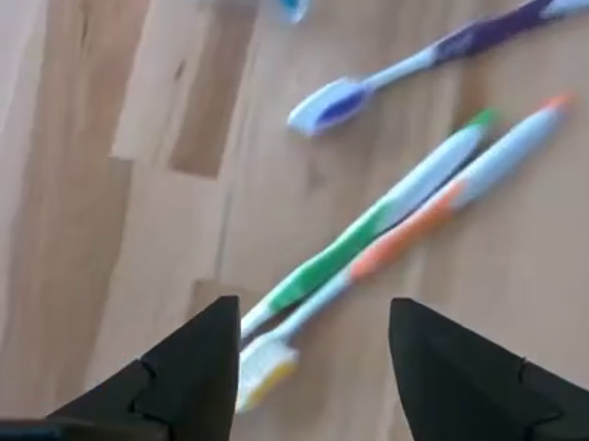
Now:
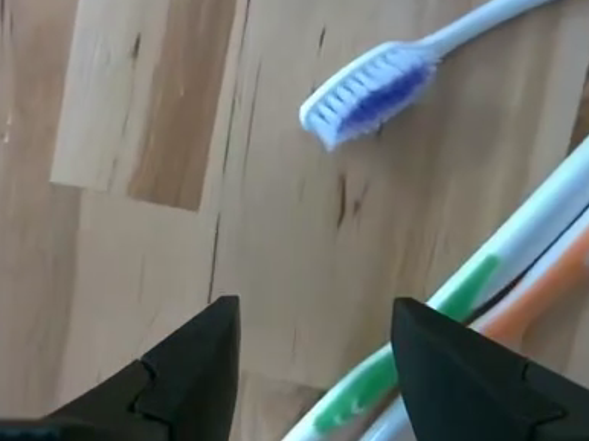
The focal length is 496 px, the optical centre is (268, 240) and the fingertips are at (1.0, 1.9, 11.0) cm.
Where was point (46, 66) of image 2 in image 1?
[113, 79]
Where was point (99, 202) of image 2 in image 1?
[146, 171]
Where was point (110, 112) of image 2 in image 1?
[159, 110]
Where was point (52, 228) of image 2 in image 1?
[109, 188]
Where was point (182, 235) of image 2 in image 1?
[205, 196]
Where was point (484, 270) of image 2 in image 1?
[384, 208]
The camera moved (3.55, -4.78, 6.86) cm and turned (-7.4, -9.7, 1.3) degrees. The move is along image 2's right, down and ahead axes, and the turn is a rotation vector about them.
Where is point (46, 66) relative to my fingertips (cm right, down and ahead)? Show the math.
Same point in image 1: (113, 79)
Lens distortion: small
Corrected for the turn = (113, 79) rotated by (7.4, 9.7, -1.3) degrees = (192, 15)
Shift in x = 192 - 46 = 146 px
Pixels from centre = 192 - 268 = -76 px
Depth = (focal length * move right - pixels from centre * move ahead) / shift = (496 * 3.55 - (-76) * 6.86) / 146 = (1760.8 - (-521.36)) / 146 = 2282.16 / 146 = 15.6 cm
Right of the camera = (x - centre x) * depth / focal length = (46 - 268) * 15.6 / 496 = -7.0 cm
Down from the camera = (y - centre y) * depth / focal length = (66 - 240) * 15.6 / 496 = -5.5 cm
From the fingertips = (right, down, depth) - fingertips = (-7.0, -5.5, 15.6) - (1.0, 1.9, 11.0) = (-8.0, -7.4, 4.6) cm
If I closed now, would that point be between the fingertips? no
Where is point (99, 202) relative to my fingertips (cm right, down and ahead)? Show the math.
Same point in image 1: (146, 171)
Lens distortion: small
Corrected for the turn = (146, 171) rotated by (7.4, 9.7, -1.3) degrees = (228, 109)
Shift in x = 228 - 99 = 129 px
Pixels from centre = 228 - 268 = -40 px
Depth = (focal length * move right - pixels from centre * move ahead) / shift = (496 * 3.55 - (-40) * 6.86) / 129 = (1760.8 - (-274.4)) / 129 = 2035.2 / 129 = 15.8 cm
Right of the camera = (x - centre x) * depth / focal length = (99 - 268) * 15.8 / 496 = -5.4 cm
Down from the camera = (y - centre y) * depth / focal length = (202 - 240) * 15.8 / 496 = -1.2 cm
From the fingertips = (right, down, depth) - fingertips = (-5.4, -1.2, 15.8) - (1.0, 1.9, 11.0) = (-6.4, -3.1, 4.8) cm
If I closed now, would that point be between the fingertips? no
